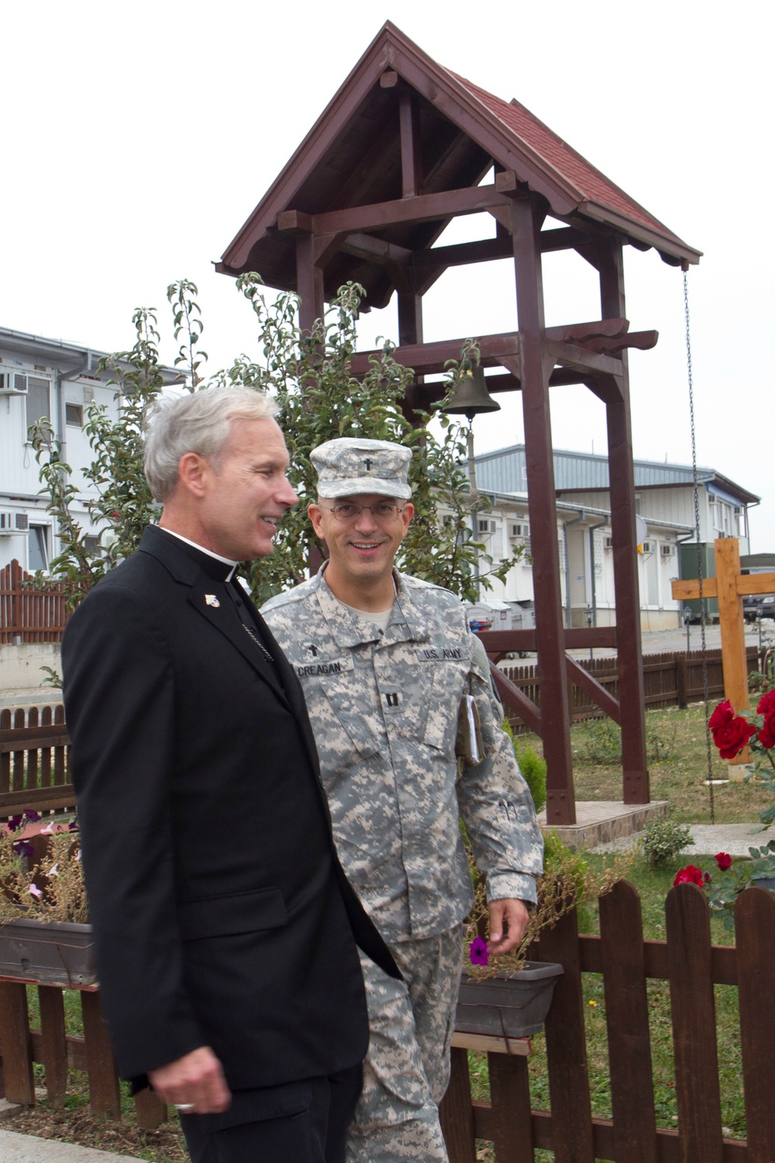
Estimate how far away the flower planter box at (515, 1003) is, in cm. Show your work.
Opposite edges: (458, 998), (552, 997)
Physical span ≈ 26.3 cm
Span in the image = sqrt((552 - 458)^2 + (998 - 997)^2) = 94 px
Focal length ≈ 1230 px
Depth = focal length * physical span / span in the image = 1230 * 26.3 / 94 = 344.1 cm
